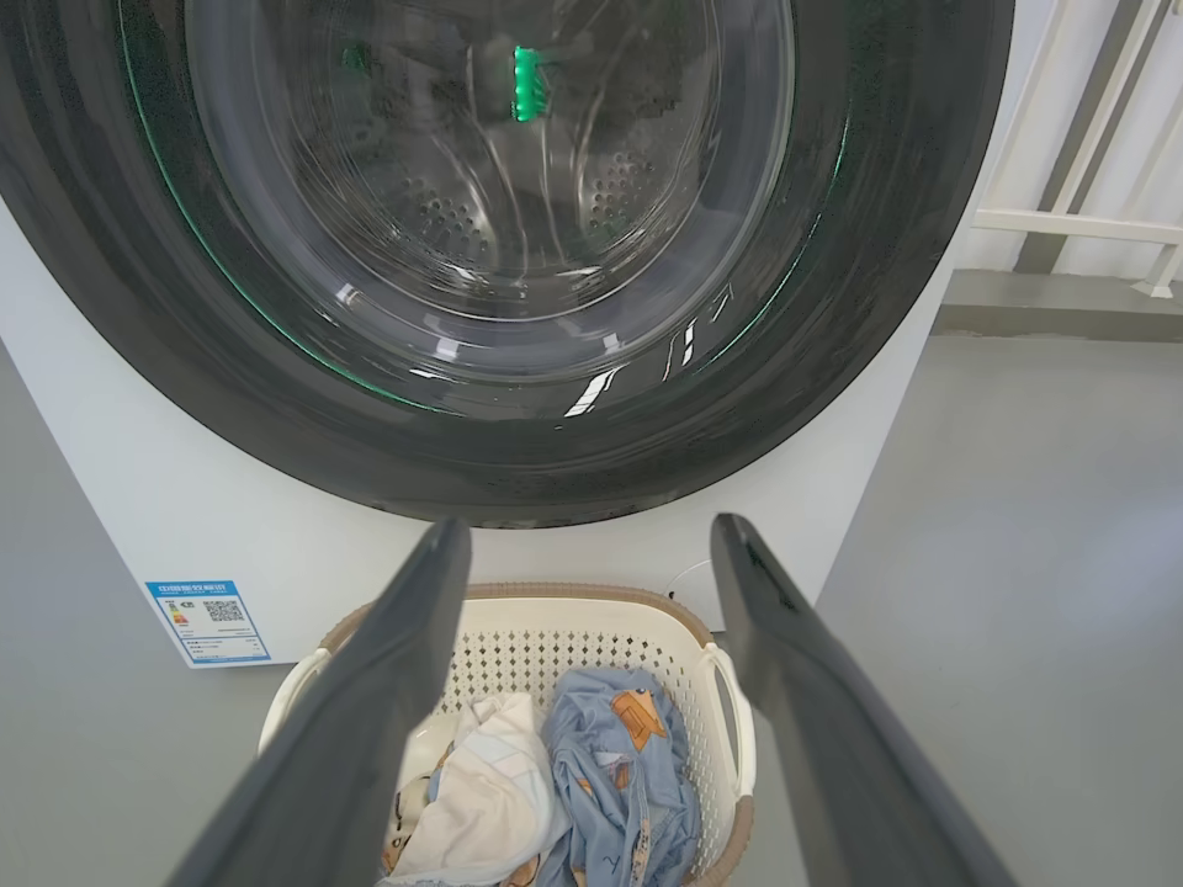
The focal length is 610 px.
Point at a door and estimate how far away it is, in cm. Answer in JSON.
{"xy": [484, 468], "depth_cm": 38.3}
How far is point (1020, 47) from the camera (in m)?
0.315
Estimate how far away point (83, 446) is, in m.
0.378
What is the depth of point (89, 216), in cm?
28.0
